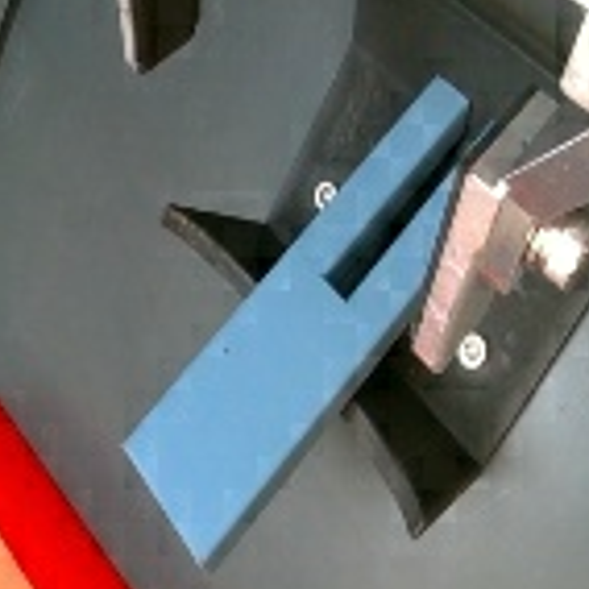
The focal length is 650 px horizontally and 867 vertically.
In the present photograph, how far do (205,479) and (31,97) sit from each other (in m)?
0.261

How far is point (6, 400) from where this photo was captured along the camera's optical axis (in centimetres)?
38.8

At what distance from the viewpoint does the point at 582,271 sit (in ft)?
0.752

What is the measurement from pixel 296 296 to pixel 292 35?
0.392 ft

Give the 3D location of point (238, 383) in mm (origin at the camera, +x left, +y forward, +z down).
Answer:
(18, 205, 21)

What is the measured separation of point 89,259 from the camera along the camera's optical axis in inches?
13.98

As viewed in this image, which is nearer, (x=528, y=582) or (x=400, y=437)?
(x=400, y=437)

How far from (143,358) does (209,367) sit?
0.138m

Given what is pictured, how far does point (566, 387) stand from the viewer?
242mm

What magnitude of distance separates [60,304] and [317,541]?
0.182m

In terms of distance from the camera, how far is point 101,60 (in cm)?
35.2

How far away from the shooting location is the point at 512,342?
0.243 m

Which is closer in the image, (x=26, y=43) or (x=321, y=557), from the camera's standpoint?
(x=321, y=557)

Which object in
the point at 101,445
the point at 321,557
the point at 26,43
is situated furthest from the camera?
the point at 26,43

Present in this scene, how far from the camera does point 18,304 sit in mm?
383

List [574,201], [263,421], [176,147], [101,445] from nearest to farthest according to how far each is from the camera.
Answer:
[574,201] → [263,421] → [176,147] → [101,445]

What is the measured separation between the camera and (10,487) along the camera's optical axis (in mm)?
344

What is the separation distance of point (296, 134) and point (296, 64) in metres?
0.024

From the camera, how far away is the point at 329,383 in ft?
0.668

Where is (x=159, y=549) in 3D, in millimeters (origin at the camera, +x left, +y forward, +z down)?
(70, 330, 99)

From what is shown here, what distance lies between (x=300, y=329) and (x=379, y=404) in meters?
0.039

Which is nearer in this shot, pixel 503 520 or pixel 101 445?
pixel 503 520

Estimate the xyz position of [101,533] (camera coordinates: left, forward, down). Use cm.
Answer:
(10.6, 35.0, 9.9)
